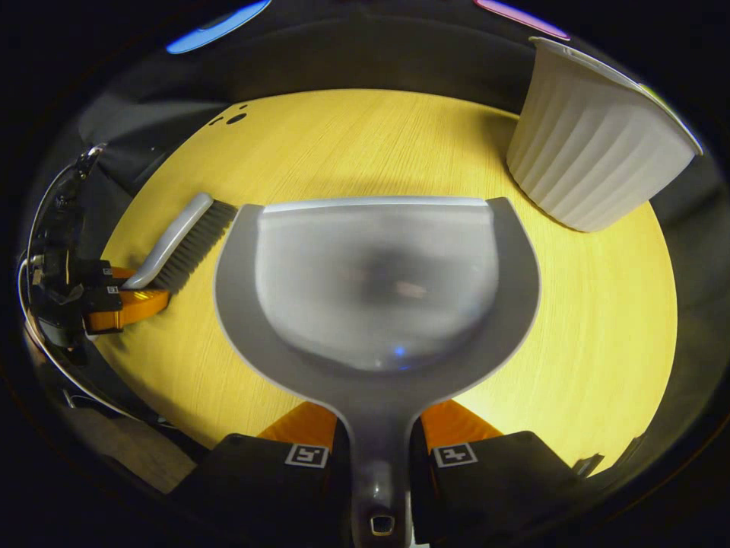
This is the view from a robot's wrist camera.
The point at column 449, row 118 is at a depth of 301 millimeters.
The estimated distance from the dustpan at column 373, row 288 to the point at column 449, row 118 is 352 millimeters.
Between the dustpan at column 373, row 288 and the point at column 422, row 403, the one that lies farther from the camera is the dustpan at column 373, row 288.
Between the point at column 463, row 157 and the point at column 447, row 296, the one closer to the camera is the point at column 447, row 296.
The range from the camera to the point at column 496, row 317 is 136 millimeters.
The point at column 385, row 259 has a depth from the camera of 169 millimeters.
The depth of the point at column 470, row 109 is 313 millimeters.
